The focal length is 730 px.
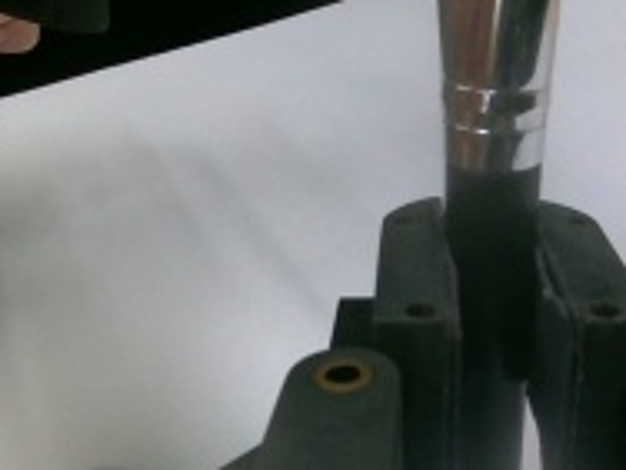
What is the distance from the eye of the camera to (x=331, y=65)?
1.473 ft

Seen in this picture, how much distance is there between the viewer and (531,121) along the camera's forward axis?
7.2 centimetres

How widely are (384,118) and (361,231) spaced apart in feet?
0.316

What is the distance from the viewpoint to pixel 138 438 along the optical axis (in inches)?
9.75

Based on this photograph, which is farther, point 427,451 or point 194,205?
point 194,205

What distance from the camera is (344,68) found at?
0.442 metres

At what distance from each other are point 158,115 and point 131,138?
26 millimetres

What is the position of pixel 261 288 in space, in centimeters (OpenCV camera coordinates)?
(-1.9, 2.1, 29.3)

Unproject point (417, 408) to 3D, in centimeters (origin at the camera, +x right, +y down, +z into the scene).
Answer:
(1.0, 1.7, 7.0)

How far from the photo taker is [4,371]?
289 millimetres

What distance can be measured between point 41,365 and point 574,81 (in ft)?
0.940

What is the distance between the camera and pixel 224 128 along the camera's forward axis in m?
0.409

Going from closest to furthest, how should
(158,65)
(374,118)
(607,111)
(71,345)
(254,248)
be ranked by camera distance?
(71,345)
(254,248)
(607,111)
(374,118)
(158,65)

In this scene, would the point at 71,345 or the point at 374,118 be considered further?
the point at 374,118

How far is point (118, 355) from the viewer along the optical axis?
282 mm

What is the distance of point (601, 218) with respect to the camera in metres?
0.281

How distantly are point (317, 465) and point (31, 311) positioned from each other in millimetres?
284

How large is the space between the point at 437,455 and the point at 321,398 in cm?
1.8

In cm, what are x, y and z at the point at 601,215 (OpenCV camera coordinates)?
(11.8, -0.8, 28.2)

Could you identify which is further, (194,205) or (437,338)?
(194,205)

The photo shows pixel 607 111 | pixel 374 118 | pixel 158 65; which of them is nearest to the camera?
pixel 607 111

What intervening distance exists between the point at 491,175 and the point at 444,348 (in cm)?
1.9

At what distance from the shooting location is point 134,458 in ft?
0.792
